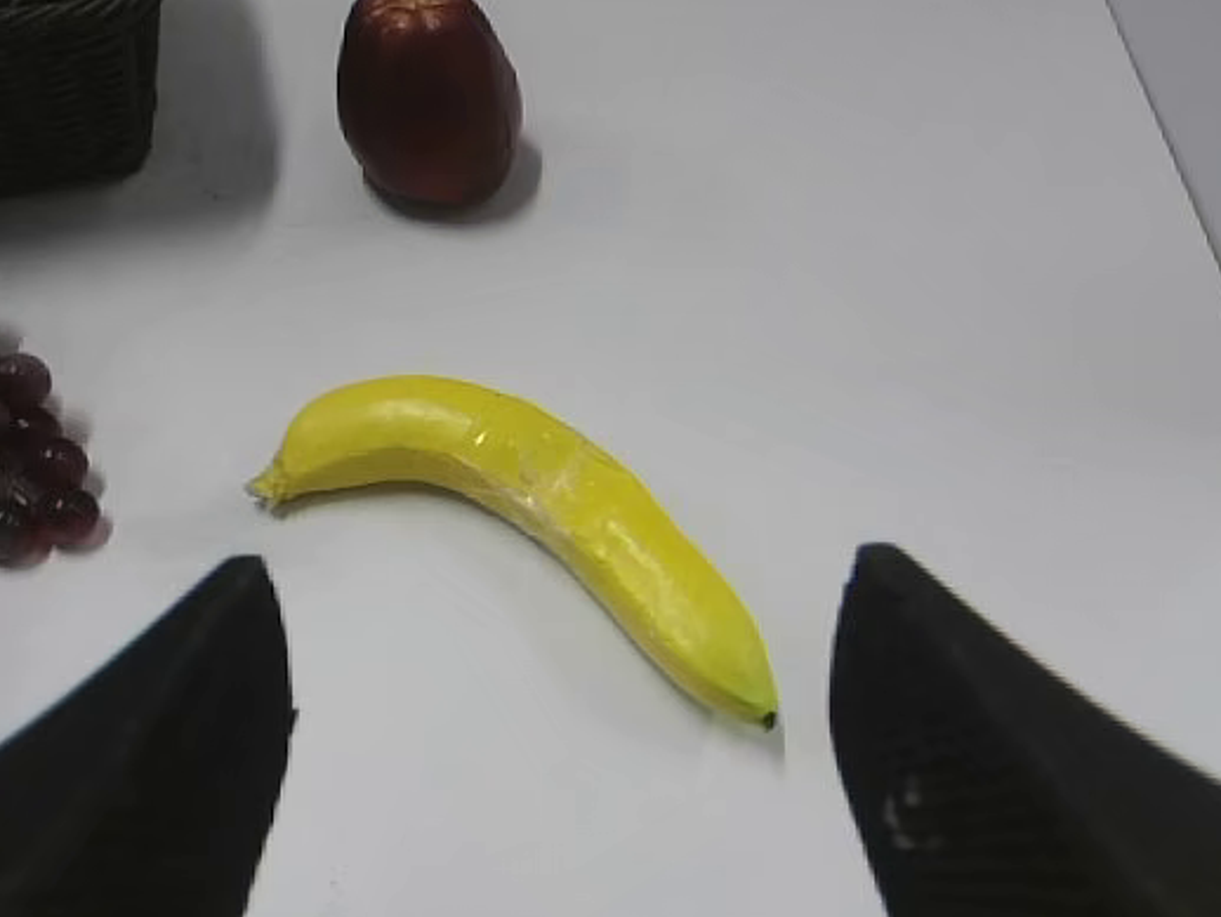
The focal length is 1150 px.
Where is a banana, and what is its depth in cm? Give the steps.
Location: (531, 503)
Opposite edges: (300, 410), (752, 616)
Size in the image = sqrt((752 - 300)^2 + (616 - 410)^2) = 497 px
Physical size ≈ 16.5 cm
Distance = focal length * physical size / size in the image = 1150 * 16.5 / 497 = 38.2 cm
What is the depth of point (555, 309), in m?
0.456
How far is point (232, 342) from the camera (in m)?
0.448
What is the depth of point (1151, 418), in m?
0.413
